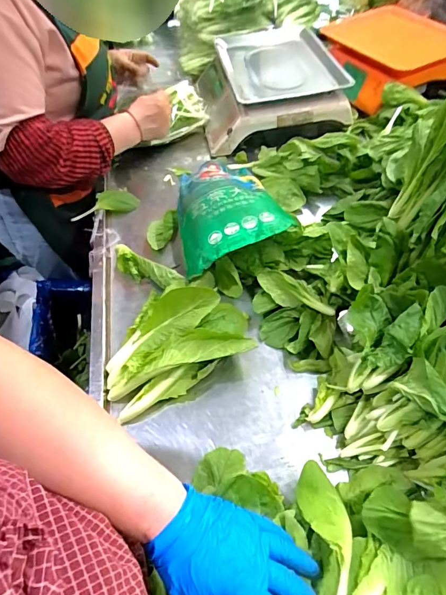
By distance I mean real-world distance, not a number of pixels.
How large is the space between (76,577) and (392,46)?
1162 mm

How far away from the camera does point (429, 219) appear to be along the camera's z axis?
45.8 centimetres

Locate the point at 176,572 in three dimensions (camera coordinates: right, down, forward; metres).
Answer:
(-0.038, 0.226, 0.318)

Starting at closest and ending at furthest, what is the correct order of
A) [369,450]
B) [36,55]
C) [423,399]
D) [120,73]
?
[423,399] → [369,450] → [36,55] → [120,73]

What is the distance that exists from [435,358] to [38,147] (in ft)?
2.175

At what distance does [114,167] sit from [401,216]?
643mm

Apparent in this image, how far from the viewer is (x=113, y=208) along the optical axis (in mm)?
819

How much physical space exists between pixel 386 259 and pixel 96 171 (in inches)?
21.30

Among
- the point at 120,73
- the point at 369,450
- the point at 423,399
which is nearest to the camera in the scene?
the point at 423,399

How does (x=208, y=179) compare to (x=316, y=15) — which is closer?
(x=208, y=179)

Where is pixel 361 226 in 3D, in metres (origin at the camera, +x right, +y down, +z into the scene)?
(0.215, -0.109, 0.617)

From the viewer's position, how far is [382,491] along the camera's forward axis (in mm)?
441

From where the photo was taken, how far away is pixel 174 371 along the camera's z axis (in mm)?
548

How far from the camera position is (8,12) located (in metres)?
0.616

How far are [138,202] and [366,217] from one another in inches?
17.95

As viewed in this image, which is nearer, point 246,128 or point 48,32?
point 48,32

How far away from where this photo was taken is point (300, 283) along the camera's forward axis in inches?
24.57

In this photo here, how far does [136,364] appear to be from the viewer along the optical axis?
0.553 metres

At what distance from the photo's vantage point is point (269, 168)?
0.812 metres

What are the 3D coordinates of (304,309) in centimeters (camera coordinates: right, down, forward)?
(12.4, 1.9, 60.2)

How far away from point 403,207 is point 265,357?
28.8 centimetres

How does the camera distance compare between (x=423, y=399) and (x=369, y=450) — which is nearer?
(x=423, y=399)

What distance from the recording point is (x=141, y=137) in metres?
0.824
